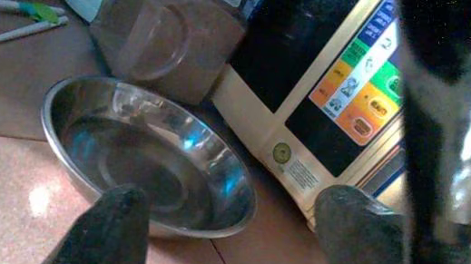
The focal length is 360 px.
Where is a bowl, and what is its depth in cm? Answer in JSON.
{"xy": [149, 156], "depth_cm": 29.5}
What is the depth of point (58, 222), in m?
0.205
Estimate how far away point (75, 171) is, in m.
0.200
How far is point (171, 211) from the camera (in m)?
0.262
